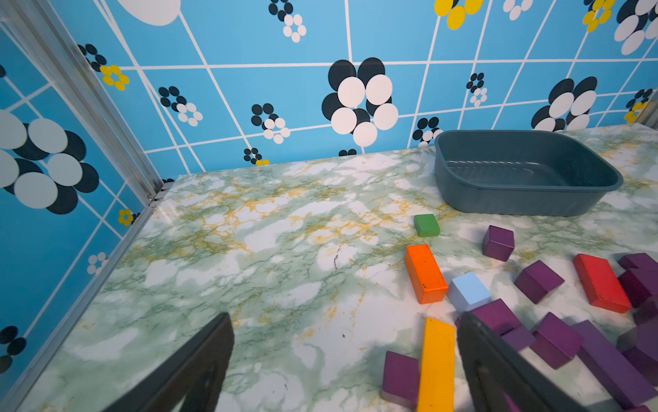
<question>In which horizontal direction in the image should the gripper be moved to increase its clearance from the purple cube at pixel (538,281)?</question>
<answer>Left</answer>
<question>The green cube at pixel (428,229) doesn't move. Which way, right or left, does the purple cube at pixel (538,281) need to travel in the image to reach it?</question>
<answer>Left</answer>
